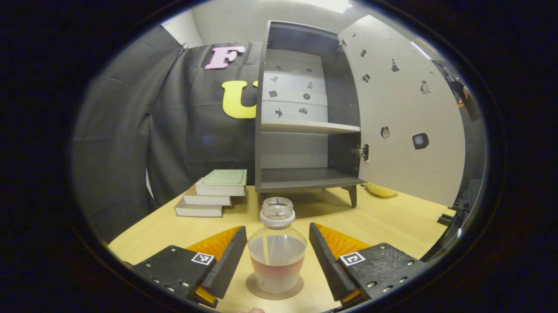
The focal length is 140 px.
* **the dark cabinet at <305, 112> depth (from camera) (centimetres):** 68.6
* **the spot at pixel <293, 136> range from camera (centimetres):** 68.4
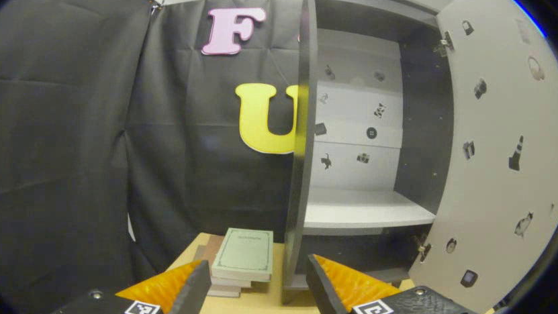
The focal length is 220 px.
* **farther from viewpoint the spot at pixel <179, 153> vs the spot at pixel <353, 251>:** spot at pixel <179, 153>
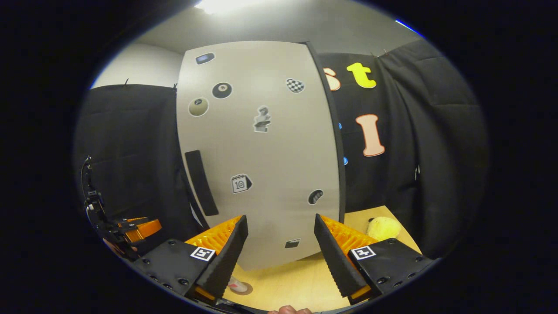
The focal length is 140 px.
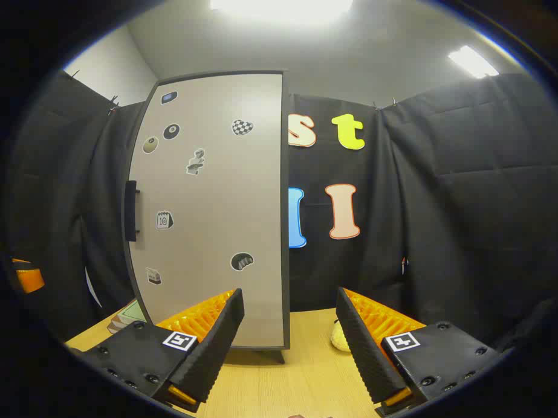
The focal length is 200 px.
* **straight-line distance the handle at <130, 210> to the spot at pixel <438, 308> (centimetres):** 105.1
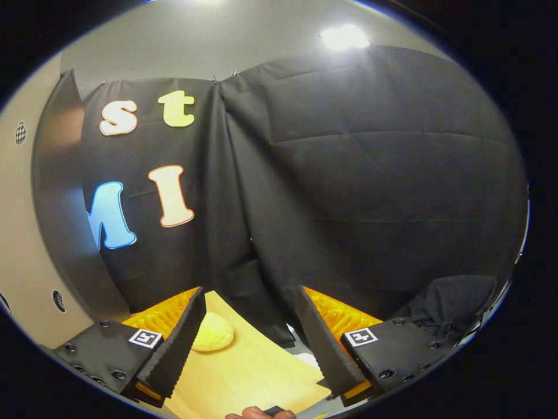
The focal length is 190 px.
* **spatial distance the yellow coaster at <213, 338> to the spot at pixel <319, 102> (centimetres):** 101.2
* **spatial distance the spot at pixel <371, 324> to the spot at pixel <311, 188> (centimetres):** 67.1
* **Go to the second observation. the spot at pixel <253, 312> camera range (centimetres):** 45.9
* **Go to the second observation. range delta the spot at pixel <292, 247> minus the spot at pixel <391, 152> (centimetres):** -26.7
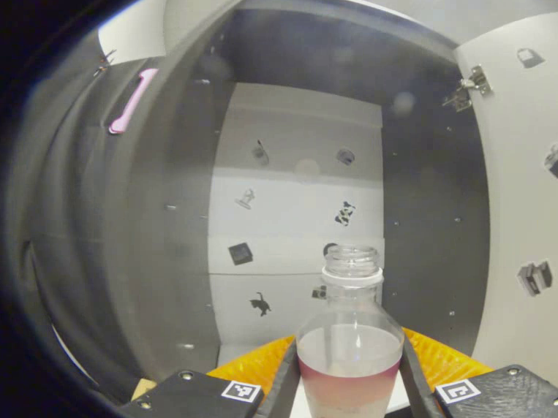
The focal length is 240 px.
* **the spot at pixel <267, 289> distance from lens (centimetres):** 42.7
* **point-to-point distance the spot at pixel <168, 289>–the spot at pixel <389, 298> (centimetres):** 43.6
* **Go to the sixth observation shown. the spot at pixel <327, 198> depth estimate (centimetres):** 47.0
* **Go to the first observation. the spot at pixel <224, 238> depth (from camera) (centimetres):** 10.6
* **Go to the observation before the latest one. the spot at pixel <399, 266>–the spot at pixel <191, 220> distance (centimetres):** 93.9
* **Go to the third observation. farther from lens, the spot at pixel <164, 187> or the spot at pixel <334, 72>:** spot at pixel <334, 72>
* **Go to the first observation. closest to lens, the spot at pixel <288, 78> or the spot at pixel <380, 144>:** spot at pixel <380, 144>
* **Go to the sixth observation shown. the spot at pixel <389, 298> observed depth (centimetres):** 42.7
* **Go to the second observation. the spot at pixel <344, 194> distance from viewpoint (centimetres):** 64.6
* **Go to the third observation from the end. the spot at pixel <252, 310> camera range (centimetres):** 37.8
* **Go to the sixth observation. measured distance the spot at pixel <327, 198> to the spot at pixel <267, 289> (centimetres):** 24.1
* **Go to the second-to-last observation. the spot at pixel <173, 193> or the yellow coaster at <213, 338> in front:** yellow coaster at <213, 338>
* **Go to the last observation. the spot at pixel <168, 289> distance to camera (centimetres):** 19.5
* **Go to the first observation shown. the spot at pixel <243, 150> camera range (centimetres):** 80.2
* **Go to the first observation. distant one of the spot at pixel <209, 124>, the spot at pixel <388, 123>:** spot at pixel <209, 124>
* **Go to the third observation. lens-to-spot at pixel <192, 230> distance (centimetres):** 70.4
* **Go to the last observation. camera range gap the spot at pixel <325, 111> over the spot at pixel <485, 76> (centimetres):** 32.2
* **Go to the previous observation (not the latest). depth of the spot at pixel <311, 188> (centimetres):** 72.6
